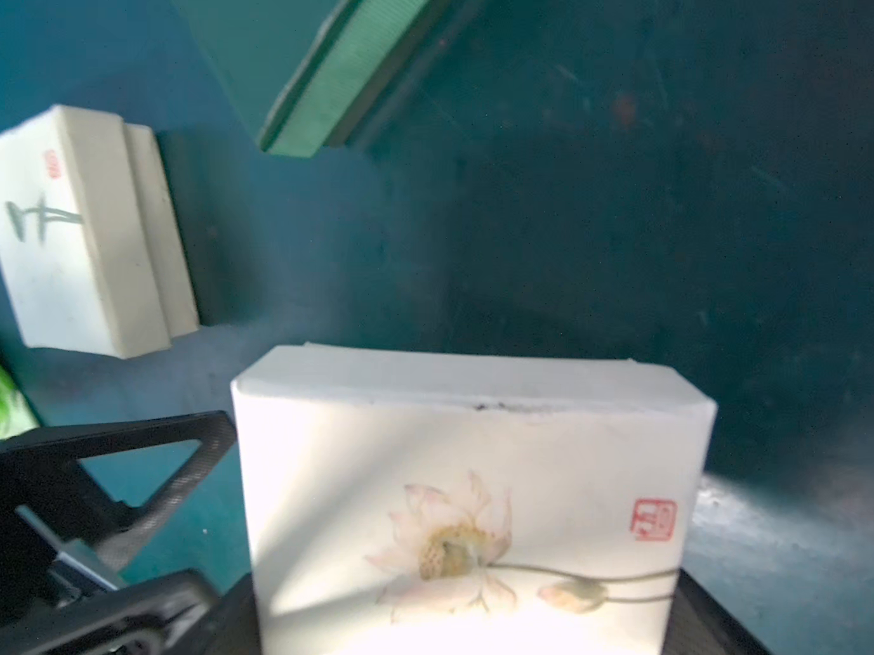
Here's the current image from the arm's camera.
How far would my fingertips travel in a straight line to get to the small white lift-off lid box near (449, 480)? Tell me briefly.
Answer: Measured from the fingertips, the small white lift-off lid box near (449, 480) is 0.036 m away.
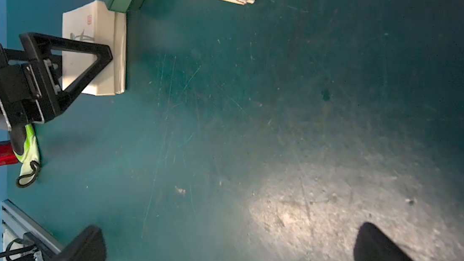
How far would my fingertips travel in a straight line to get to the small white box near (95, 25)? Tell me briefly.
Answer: Measured from the fingertips, the small white box near (95, 25) is 0.246 m away.
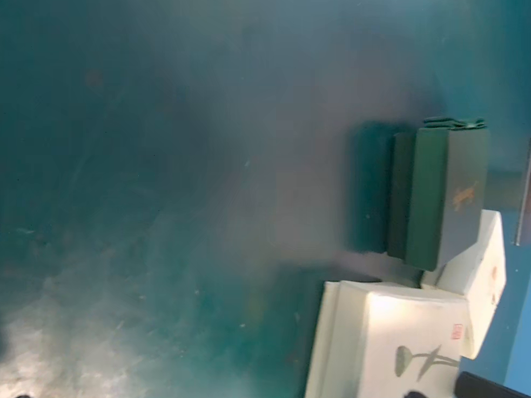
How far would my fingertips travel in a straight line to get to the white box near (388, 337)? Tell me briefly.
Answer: Measured from the fingertips, the white box near (388, 337) is 0.129 m away.
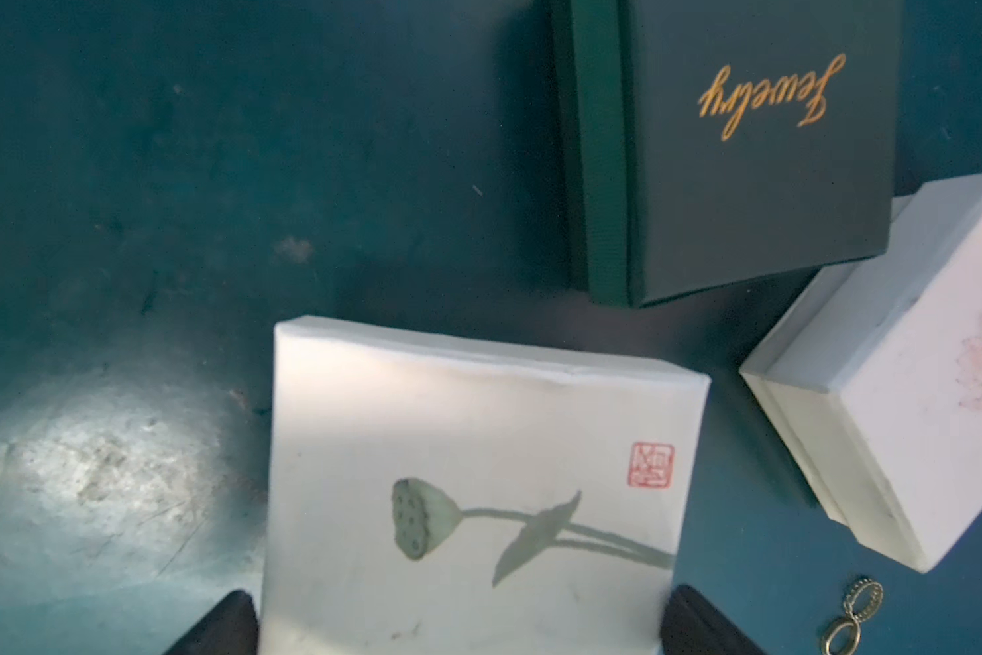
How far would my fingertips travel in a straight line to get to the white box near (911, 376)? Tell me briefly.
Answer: Measured from the fingertips, the white box near (911, 376) is 0.157 m away.
